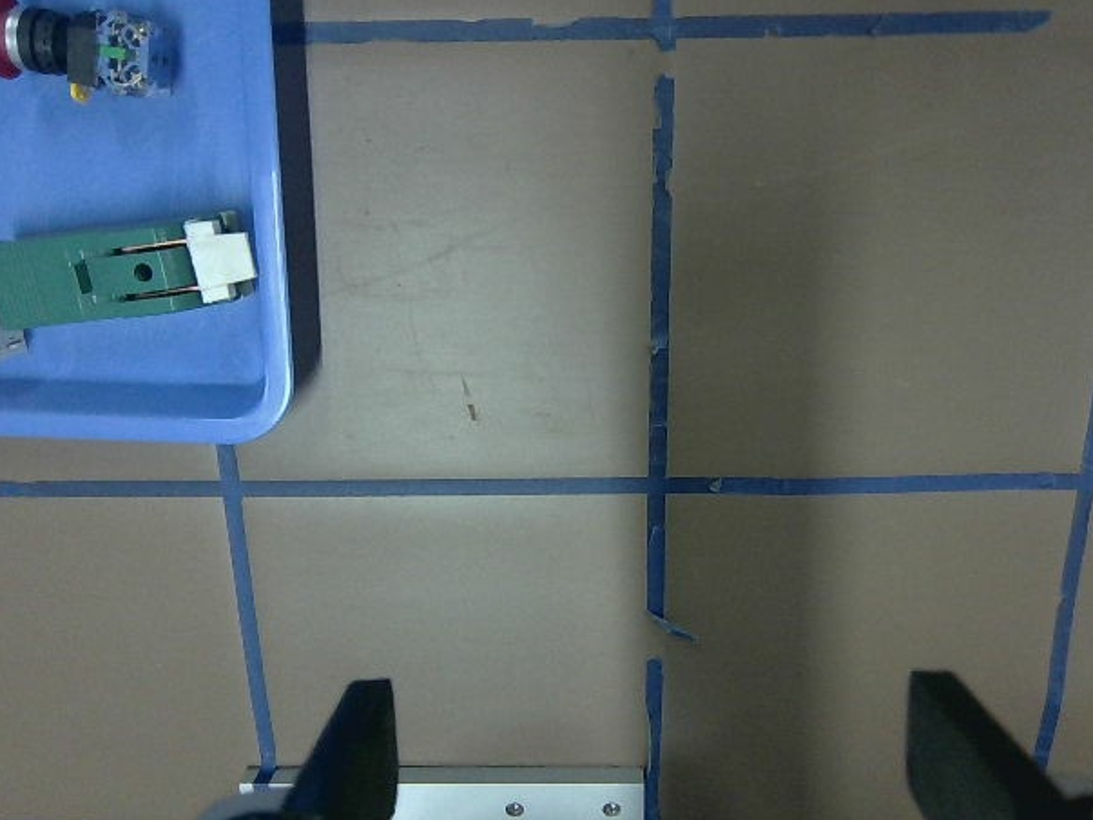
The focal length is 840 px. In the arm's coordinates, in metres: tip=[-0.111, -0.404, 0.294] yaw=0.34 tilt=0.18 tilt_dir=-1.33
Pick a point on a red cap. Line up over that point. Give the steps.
Red cap: at (4, 2)
Spot straight below the gripper: (612, 341)
Offset right in the picture ≈ -0.282 m
Offset up in the picture ≈ 0.168 m
Picture right, in the arm's axes = (cos(yaw), sin(yaw)) = (cos(0.34), sin(0.34)) = (0.943, 0.333)
Picture up, in the arm's axes = (-sin(yaw), cos(yaw)) = (-0.333, 0.943)
Move = offset right × picture right + offset up × picture up = -0.282 × (0.943, 0.333) + 0.168 × (-0.333, 0.943) = (-0.322, 0.065) m
New position = tip + move = (-0.111, -0.404) + (-0.322, 0.065) = (-0.433, -0.339) m
Length of the move = √((-0.322)² + 0.065²) = 0.328 m
Lined up before the move (within 0.02 m)? 0.328 ≥ 0.02, so no
